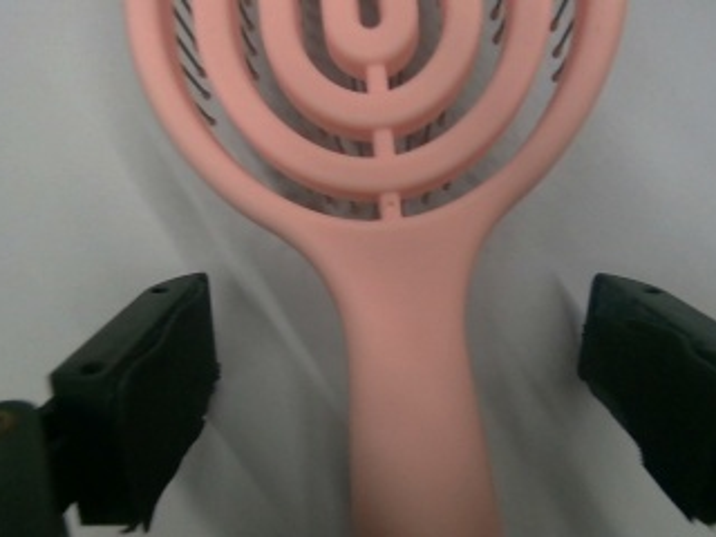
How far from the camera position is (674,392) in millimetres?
66

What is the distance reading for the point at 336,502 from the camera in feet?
0.32

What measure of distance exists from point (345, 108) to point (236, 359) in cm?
5.5

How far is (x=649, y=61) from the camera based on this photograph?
108mm

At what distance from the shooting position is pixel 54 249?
0.333ft

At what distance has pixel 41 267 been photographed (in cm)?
10.1

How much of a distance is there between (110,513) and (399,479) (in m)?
0.04

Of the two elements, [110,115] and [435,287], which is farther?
[110,115]

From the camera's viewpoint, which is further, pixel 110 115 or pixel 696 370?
pixel 110 115

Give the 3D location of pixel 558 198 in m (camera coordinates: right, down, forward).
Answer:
(0.043, -0.015, 0.105)

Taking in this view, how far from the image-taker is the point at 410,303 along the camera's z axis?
0.08 metres

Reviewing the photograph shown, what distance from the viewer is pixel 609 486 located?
10.0 centimetres

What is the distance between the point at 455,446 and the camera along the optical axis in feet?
0.24

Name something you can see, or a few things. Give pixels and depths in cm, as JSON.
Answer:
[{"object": "handle", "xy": [410, 370], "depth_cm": 7.4}]

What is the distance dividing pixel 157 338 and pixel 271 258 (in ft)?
0.12

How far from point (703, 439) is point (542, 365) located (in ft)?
0.13

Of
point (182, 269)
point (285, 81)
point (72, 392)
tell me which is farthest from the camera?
point (182, 269)

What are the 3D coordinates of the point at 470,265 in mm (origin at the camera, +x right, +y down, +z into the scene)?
(18, -1, 77)
